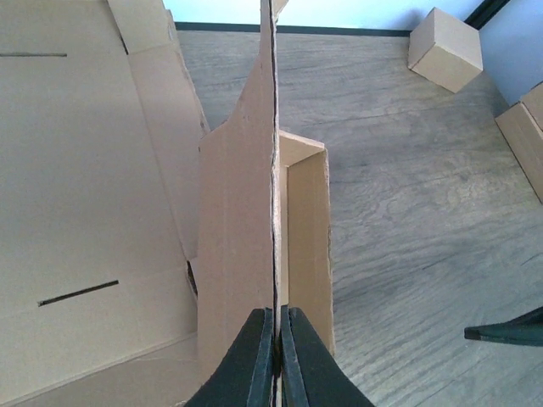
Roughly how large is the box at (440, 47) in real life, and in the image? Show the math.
Physical size ≈ 15.0 cm
Edge pixels: (411, 31), (482, 71)
Size in the image = √((482 − 411)² + (71 − 31)²) = 81 px
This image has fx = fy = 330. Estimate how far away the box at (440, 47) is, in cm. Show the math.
Depth = focal length × physical size / size in the image = 330 × 15.0 / 81 = 61.1 cm
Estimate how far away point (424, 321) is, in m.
0.390
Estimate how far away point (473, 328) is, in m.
0.168
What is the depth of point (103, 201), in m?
0.309
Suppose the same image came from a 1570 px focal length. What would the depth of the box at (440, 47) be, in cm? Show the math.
Depth = focal length × physical size / size in the image = 1570 × 15.0 / 81 = 290.7 cm
